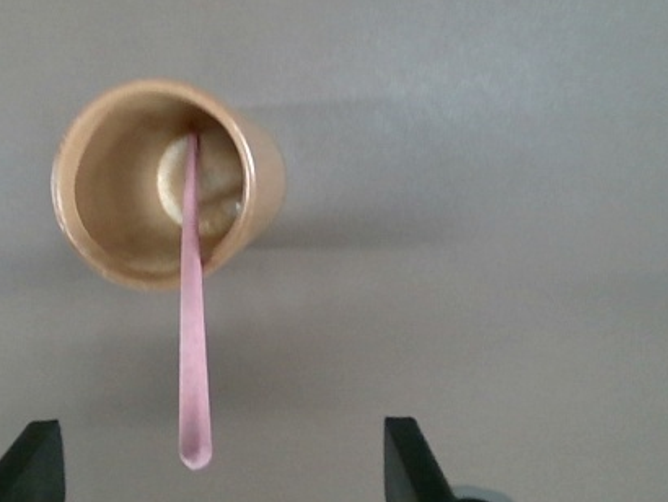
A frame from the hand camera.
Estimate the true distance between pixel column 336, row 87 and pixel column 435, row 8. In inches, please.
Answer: Roughly 2.7 inches.
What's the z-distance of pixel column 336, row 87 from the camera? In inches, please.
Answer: Roughly 13.9 inches.
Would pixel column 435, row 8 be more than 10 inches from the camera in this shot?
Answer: Yes.
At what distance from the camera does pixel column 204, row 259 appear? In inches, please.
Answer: Roughly 10.9 inches.
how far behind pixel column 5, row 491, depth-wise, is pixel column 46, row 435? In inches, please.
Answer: Roughly 0.9 inches.
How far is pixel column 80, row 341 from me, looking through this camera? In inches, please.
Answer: Roughly 14.9 inches.
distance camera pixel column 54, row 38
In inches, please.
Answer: Roughly 13.8 inches.
